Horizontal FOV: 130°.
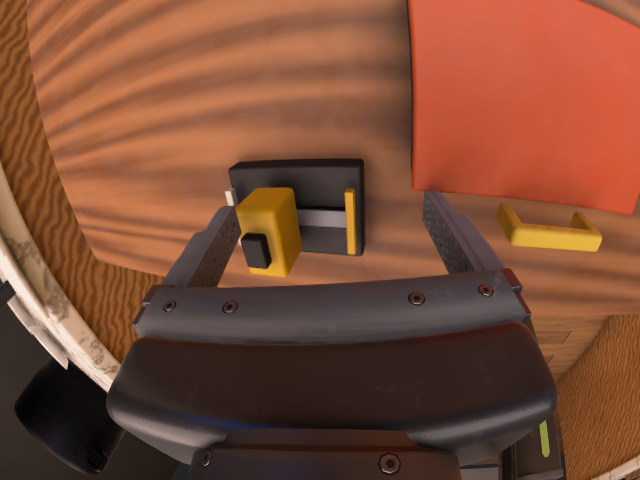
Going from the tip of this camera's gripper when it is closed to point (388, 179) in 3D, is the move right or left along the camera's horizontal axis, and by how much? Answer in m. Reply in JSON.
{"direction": "right", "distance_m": 0.048}

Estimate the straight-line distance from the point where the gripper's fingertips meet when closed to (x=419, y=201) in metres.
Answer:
0.090

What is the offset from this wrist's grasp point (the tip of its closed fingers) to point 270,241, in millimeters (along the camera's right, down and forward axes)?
(-38, 18, 21)

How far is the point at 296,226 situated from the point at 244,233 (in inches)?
1.65

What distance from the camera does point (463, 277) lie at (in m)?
0.074

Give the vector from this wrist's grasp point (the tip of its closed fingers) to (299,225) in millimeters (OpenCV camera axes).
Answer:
(-22, 5, 59)

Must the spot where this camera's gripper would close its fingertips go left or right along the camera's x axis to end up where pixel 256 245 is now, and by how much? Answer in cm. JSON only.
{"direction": "left", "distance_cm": 4.6}

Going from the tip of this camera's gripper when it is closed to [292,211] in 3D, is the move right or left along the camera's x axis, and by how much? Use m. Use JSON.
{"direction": "left", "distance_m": 0.025}

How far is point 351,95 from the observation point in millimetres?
182

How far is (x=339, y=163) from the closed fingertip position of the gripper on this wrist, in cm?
5.3

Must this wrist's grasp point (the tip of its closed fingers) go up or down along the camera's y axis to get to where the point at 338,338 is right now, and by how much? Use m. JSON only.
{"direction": "down", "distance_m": 0.039}

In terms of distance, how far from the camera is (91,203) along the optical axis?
333 millimetres

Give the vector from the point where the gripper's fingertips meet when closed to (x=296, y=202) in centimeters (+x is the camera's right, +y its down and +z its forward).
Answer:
(-2.4, -1.3, 5.7)

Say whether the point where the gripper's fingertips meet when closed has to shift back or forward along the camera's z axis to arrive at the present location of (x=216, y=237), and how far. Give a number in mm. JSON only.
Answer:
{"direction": "back", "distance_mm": 28}

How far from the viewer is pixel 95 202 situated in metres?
0.329

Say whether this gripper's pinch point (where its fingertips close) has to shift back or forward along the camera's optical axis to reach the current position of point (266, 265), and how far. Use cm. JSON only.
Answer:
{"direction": "forward", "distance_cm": 2.2}

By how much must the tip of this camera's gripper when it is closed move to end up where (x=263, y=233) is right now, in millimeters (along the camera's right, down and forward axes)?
(-42, 12, 19)

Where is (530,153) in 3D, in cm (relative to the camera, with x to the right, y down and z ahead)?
(12.2, -5.0, 12.6)

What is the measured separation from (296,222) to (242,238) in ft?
0.156

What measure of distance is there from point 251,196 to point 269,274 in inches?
2.27
